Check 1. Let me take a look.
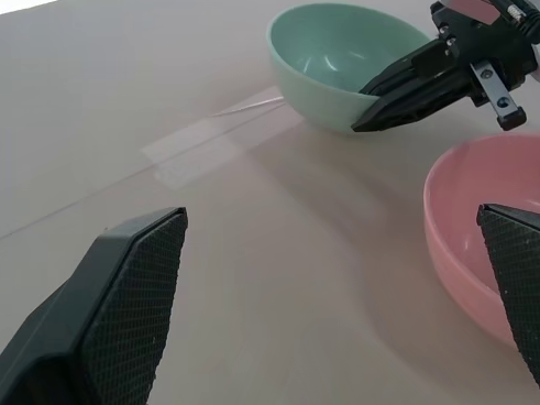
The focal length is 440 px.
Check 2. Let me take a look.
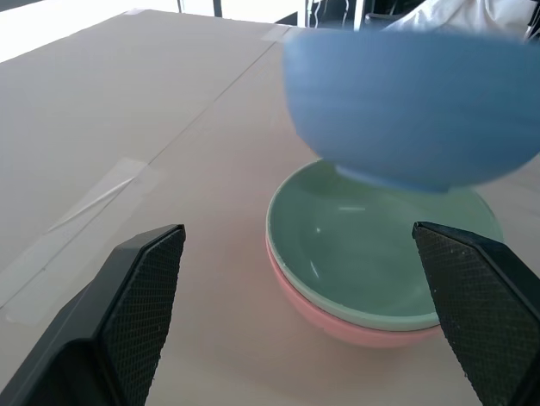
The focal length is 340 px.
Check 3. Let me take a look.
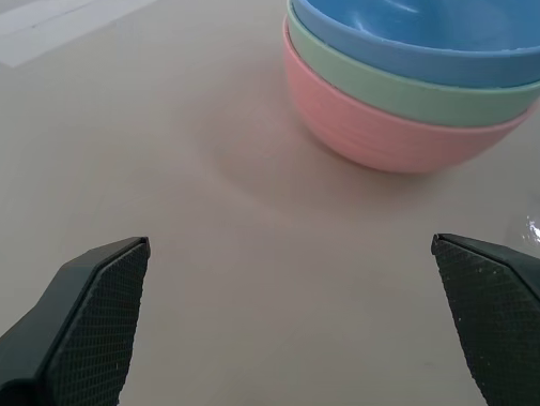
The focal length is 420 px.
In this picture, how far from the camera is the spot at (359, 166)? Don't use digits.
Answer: two hundred thirty-nine millimetres
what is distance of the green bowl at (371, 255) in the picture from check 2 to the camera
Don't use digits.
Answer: two hundred fifty-one millimetres
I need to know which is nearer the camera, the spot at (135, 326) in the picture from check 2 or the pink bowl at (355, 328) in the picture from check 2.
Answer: the spot at (135, 326) in the picture from check 2
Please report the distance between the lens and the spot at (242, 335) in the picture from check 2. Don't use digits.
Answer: two hundred twenty-three millimetres
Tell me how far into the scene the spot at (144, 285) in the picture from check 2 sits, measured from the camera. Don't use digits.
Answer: seventy-two millimetres
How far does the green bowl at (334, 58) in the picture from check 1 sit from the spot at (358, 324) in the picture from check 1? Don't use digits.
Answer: two hundred twenty-four millimetres
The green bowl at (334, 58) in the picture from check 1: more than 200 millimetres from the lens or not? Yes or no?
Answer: yes
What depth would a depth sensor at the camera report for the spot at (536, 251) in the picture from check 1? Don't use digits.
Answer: seventy-eight millimetres
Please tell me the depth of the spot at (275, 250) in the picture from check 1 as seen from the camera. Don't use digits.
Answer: two hundred sixty-six millimetres
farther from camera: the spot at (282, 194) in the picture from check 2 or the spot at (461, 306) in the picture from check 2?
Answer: the spot at (282, 194) in the picture from check 2
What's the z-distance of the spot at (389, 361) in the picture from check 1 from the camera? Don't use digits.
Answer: two hundred eleven millimetres
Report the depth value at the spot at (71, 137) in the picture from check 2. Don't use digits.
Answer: four hundred six millimetres
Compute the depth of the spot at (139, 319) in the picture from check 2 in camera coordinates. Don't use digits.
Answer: sixty-nine millimetres
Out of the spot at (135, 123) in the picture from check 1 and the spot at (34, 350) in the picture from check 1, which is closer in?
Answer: the spot at (34, 350) in the picture from check 1
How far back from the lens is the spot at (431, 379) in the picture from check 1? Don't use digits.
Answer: two hundred three millimetres
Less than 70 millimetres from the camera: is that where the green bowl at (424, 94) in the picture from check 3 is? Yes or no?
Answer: no
